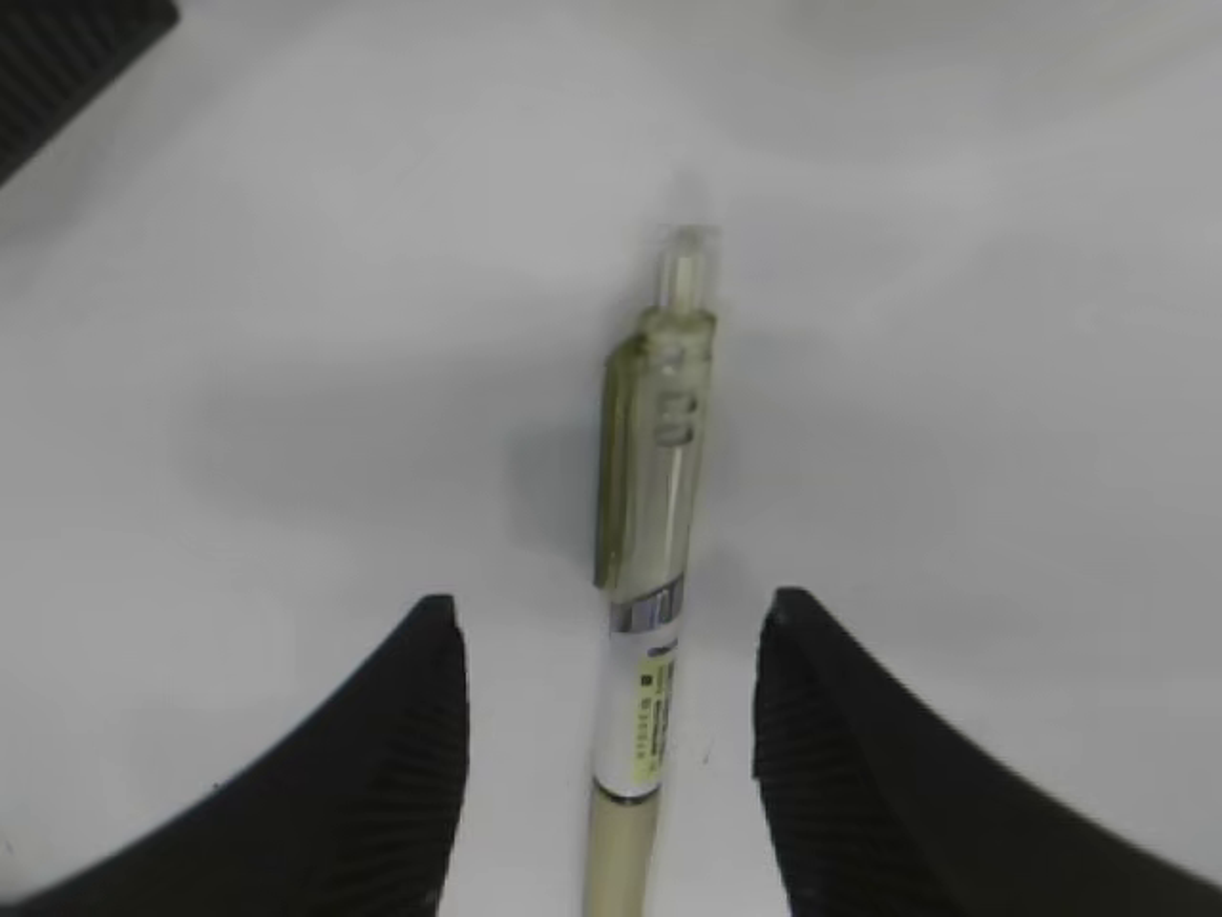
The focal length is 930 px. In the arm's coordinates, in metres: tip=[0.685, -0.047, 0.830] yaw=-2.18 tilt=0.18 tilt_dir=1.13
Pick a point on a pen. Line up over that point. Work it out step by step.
Pen: at (650, 575)
Spot straight below the gripper: (631, 518)
Error right in the picture ≈ 0.004 m
Error up in the picture ≈ -0.009 m
Picture right, in the arm's axes = (cos(yaw), sin(yaw)) = (cos(-2.18), sin(-2.18)) = (-0.572, -0.820)
Picture up, in the arm's axes = (-sin(yaw), cos(yaw)) = (0.820, -0.572)
Move = error right × picture right + error up × picture up = 0.004 × (-0.572, -0.820) + (-0.009) × (0.820, -0.572) = (-0.010, 0.002) m
New position = tip + move = (0.685, -0.047) + (-0.010, 0.002) = (0.675, -0.045) m
Length of the move = √((-0.010)² + 0.002²) = 0.010 m
Lined up already (within 0.02 m)? 0.010 < 0.02, so yes
